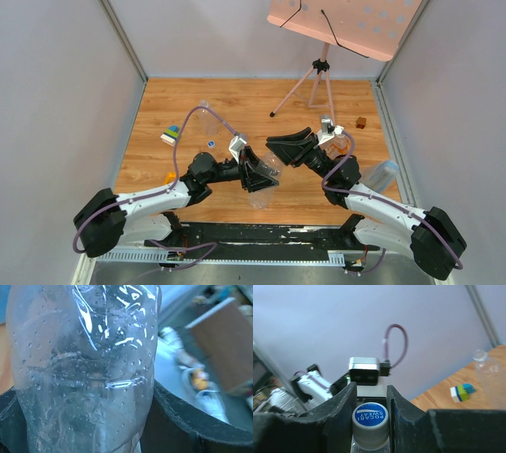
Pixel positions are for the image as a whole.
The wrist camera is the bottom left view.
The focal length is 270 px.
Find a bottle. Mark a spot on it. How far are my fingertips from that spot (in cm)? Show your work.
Where the fingertips would meet: pixel (89, 376), depth: about 14.9 cm
Bottle: pixel (85, 335), depth: about 8.3 cm
Ahead = object depth - fingertip depth = 8.3 - 14.9 = -6.6 cm
Right of the fingertips: about -0.1 cm
Down from the fingertips: about -2.0 cm
Distance = sqrt(ahead^2 + right^2 + down^2) = sqrt((-6.6)^2 + (-0.1)^2 + (-2.0)^2) = 6.9 cm
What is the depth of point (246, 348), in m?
2.98
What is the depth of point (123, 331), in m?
0.09
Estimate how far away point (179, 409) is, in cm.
9.2
